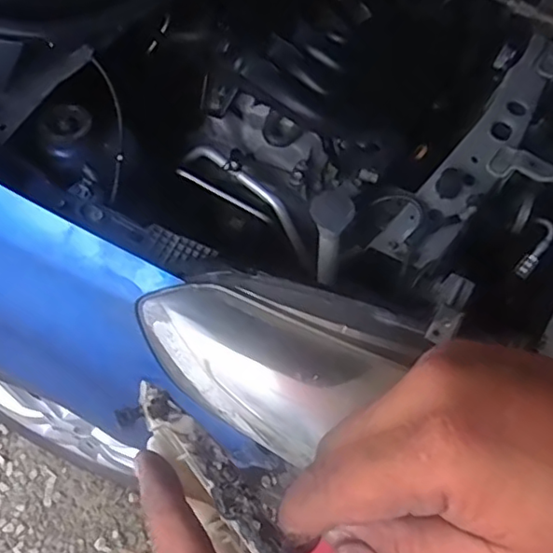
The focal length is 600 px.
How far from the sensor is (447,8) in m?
1.061

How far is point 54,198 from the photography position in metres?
0.680

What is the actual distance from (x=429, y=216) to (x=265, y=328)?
14.15 inches

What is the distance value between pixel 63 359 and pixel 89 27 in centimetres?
42.1

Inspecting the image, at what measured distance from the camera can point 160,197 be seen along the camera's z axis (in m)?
0.855

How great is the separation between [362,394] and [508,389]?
486mm

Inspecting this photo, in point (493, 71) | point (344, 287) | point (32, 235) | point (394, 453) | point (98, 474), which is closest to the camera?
point (394, 453)

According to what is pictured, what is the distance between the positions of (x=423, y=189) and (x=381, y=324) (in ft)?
0.912

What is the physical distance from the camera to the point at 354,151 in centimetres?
98.8

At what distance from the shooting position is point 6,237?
2.153 ft

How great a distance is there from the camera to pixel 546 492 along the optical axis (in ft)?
0.597

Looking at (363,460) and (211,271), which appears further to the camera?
(211,271)

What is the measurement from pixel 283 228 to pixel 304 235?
72mm

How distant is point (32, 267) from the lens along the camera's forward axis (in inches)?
25.97

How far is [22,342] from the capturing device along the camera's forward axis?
0.693 metres

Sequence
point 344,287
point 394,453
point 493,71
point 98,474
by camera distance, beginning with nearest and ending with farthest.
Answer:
point 394,453, point 344,287, point 493,71, point 98,474

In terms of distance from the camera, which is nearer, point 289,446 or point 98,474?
point 289,446

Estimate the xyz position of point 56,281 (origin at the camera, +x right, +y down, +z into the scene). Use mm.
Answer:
(-248, 5, 656)

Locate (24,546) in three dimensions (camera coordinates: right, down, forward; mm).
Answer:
(-577, 620, 1273)

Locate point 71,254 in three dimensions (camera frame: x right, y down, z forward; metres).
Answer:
(-0.226, -0.025, 0.646)

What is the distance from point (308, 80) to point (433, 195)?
0.793 feet

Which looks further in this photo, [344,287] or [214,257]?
[344,287]

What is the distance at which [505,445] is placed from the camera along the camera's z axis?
187mm
